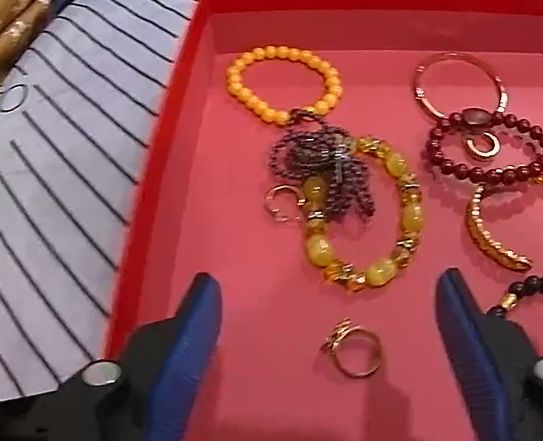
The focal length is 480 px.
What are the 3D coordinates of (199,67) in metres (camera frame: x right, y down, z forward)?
(-0.040, -0.081, 0.246)

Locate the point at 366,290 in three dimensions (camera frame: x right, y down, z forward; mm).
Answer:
(39, 30, 196)

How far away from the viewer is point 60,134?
0.264 metres

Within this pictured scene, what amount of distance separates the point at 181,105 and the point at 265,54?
0.080m

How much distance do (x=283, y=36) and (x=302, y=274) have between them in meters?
0.150

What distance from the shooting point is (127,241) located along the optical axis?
0.164 meters

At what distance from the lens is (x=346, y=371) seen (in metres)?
0.177

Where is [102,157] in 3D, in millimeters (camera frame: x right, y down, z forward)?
(-93, -32, 250)

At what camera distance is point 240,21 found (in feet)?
0.868

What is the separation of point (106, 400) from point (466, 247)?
0.171m

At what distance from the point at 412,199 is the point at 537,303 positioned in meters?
0.074

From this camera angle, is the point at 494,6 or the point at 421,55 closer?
the point at 494,6

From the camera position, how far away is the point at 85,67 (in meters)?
0.297

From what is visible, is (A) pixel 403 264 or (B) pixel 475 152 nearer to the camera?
(A) pixel 403 264

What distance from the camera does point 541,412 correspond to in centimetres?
6.8

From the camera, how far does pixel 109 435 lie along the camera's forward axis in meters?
0.070

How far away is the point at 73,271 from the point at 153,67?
0.144 meters

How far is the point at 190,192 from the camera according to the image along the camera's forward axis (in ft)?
0.756

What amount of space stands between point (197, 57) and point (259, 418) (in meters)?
0.180

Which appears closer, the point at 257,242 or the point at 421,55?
the point at 257,242

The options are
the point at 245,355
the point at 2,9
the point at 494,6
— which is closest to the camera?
the point at 245,355

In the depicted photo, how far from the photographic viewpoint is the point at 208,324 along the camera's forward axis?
0.365 ft

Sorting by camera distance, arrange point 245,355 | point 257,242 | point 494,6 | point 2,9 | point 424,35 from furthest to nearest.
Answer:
1. point 2,9
2. point 424,35
3. point 494,6
4. point 257,242
5. point 245,355
